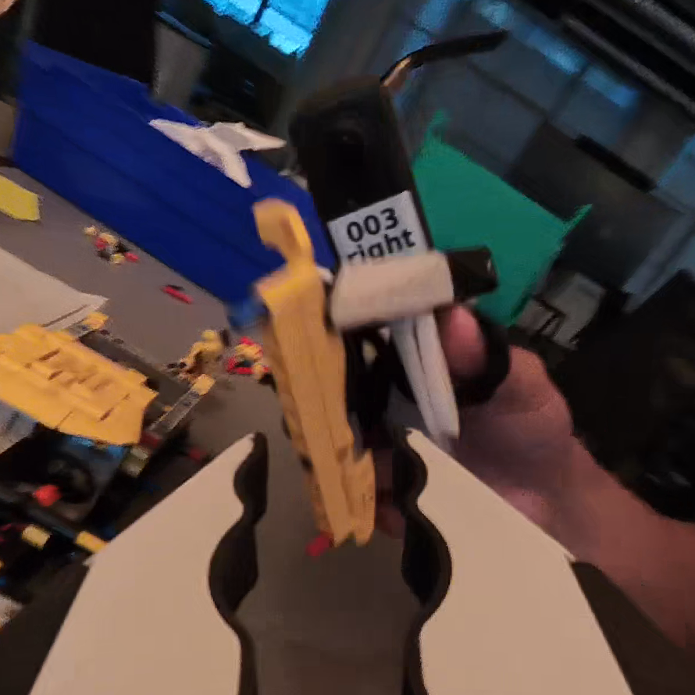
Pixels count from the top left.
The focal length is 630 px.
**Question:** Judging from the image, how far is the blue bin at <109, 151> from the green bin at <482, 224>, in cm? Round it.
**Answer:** 105 centimeters

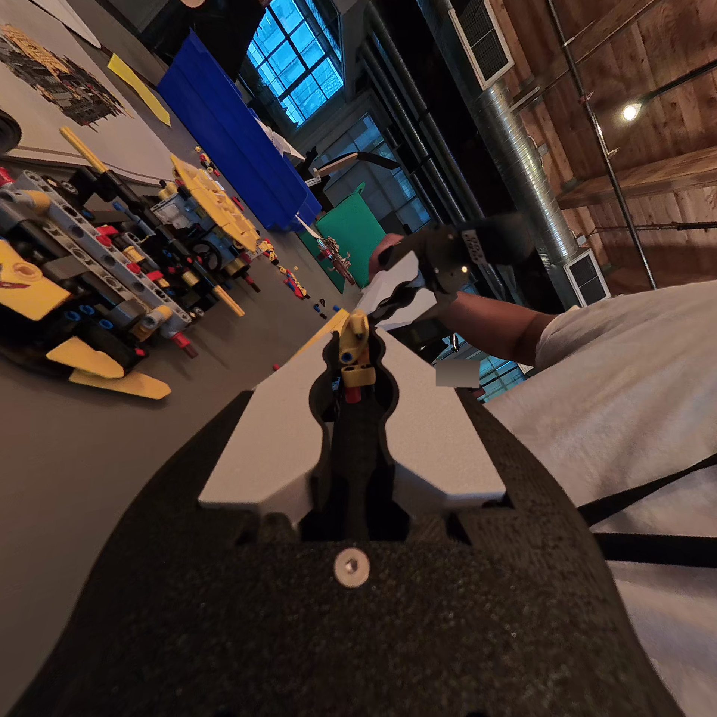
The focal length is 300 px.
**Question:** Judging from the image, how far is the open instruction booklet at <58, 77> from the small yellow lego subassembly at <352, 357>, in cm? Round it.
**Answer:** 35 centimeters

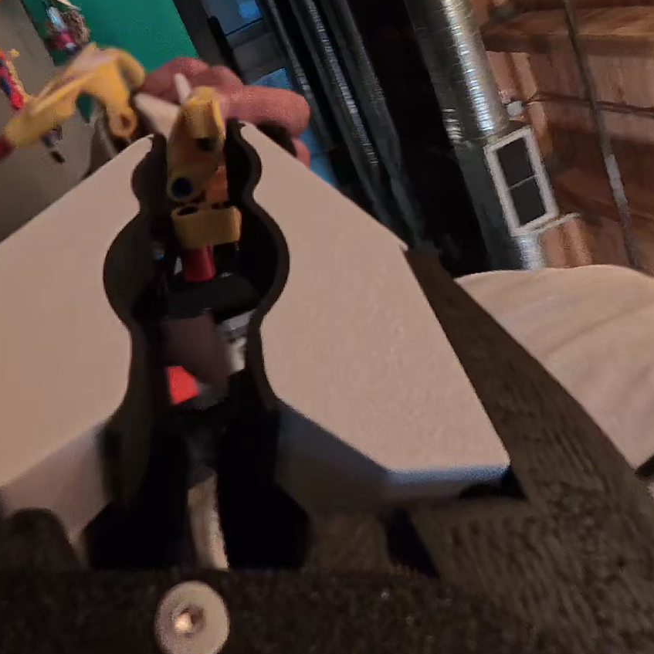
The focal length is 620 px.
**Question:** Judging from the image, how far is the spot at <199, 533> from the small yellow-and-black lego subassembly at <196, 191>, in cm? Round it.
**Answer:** 21 centimeters

